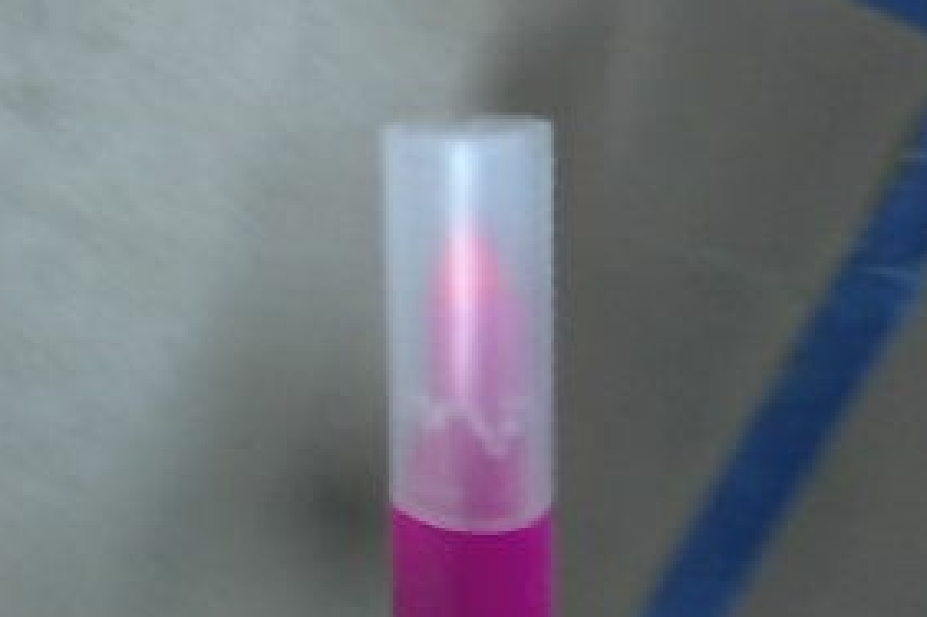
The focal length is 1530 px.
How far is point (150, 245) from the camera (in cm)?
18.9
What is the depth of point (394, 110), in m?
0.18
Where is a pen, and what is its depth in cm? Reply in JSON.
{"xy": [466, 186], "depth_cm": 13.8}
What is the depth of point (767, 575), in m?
0.19
